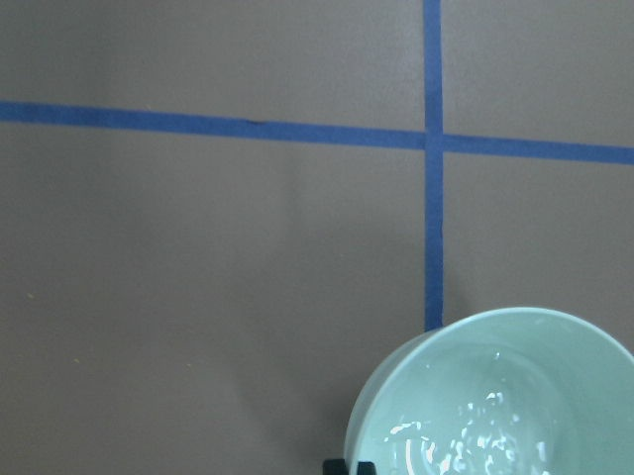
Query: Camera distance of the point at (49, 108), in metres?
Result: 0.237 m
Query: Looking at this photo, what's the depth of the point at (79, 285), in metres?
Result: 0.231 m
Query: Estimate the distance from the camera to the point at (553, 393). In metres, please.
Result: 0.227 m
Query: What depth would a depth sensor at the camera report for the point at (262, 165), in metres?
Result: 0.244 m
